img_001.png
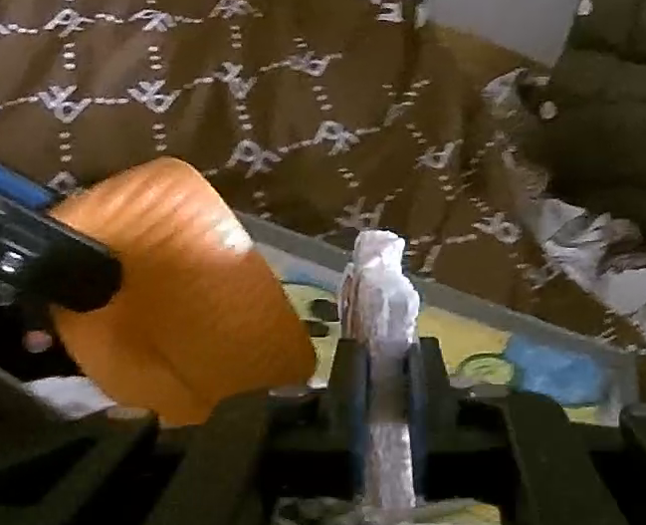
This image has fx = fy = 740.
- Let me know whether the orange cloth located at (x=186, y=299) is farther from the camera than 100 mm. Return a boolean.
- true
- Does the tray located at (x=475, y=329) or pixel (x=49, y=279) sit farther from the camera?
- the tray located at (x=475, y=329)
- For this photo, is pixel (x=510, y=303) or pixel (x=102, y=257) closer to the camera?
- pixel (x=102, y=257)
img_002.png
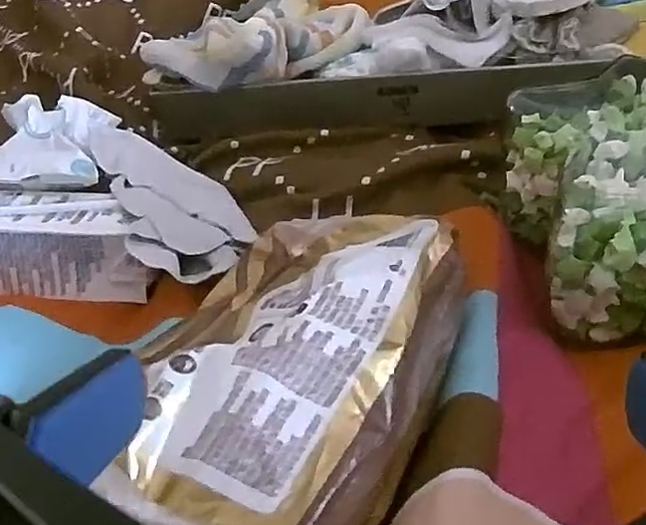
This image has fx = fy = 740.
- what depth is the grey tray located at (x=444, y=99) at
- roughly 402 mm
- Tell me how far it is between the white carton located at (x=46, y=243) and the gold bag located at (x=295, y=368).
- roughly 188 mm
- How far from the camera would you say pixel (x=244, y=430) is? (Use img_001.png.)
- roughly 87 mm
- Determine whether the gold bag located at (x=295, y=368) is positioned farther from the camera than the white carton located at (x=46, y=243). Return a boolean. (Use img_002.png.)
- false
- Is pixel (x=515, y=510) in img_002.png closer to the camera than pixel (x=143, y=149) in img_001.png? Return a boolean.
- true
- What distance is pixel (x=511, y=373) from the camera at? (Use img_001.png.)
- roughly 442 mm
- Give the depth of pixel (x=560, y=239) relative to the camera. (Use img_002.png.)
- roughly 276 mm
